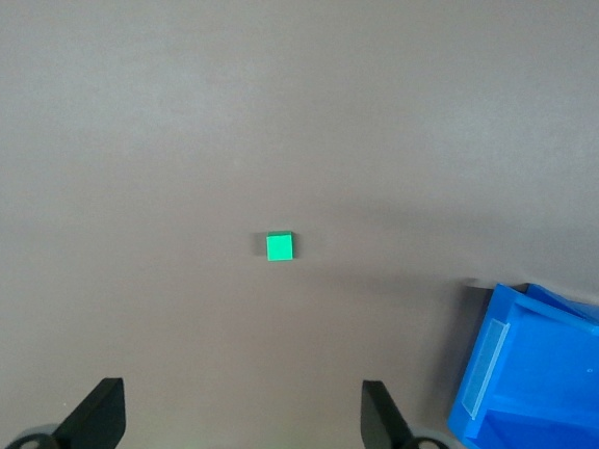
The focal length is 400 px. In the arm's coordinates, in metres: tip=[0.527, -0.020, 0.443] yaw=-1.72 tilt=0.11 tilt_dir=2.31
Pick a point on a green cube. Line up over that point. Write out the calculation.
Green cube: at (279, 241)
Spot straight below the gripper: (281, 247)
Error right in the picture ≈ -0.003 m
Error up in the picture ≈ 0.009 m
Picture right, in the arm's axes = (cos(yaw), sin(yaw)) = (cos(-1.72), sin(-1.72)) = (-0.149, -0.989)
Picture up, in the arm's axes = (-sin(yaw), cos(yaw)) = (0.989, -0.149)
Move = error right * picture right + error up * picture up = -0.003 * (-0.149, -0.989) + 0.009 * (0.989, -0.149) = (0.009, 0.002) m
Goal = tip + move = (0.527, -0.020) + (0.009, 0.002) = (0.536, -0.018) m
Distance to move = sqrt(0.009^2 + 0.002^2) = 0.009 m
Lined up already (within 0.02 m)? 0.009 < 0.02, so yes
